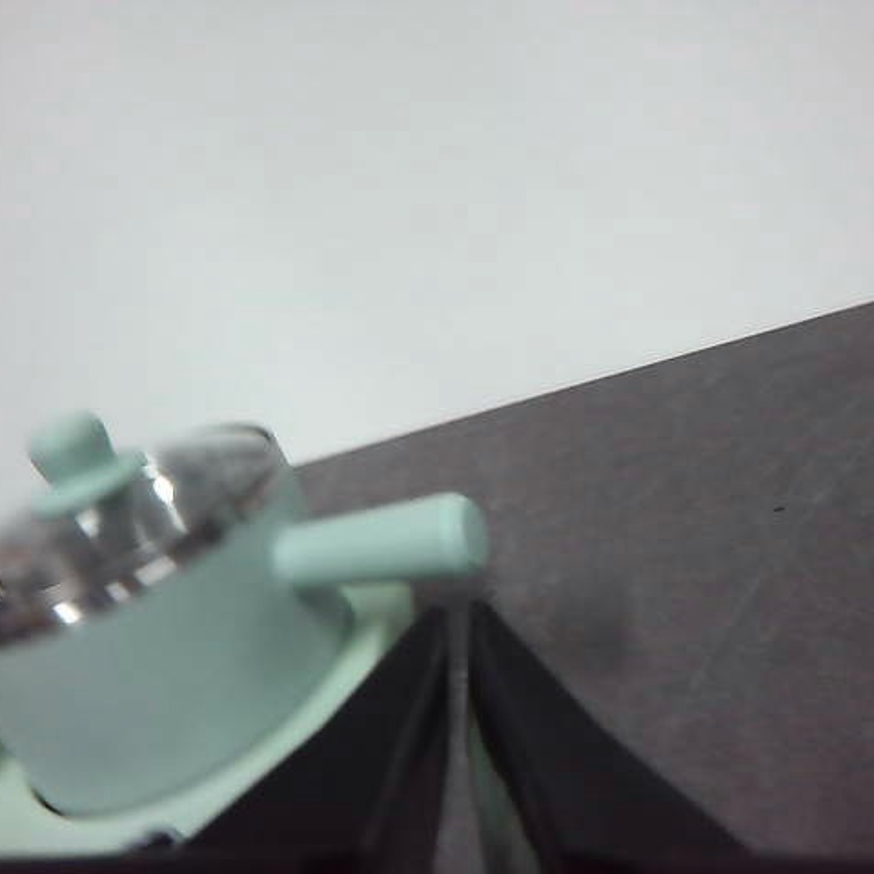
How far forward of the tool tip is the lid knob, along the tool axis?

Approximately 8.1 inches

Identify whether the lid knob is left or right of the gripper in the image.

Left

